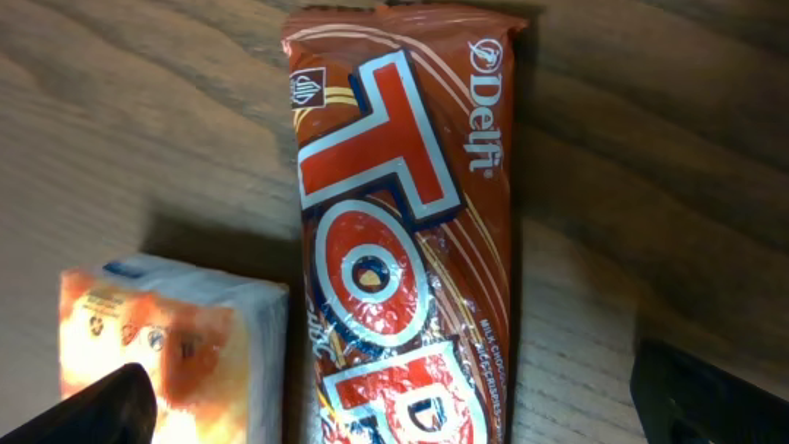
Question: Please report the distance between the fingertips and the packet at (401, 81). Answer in a sentence.
Answer: The separation between the fingertips and the packet at (401, 81) measures 2.5 inches.

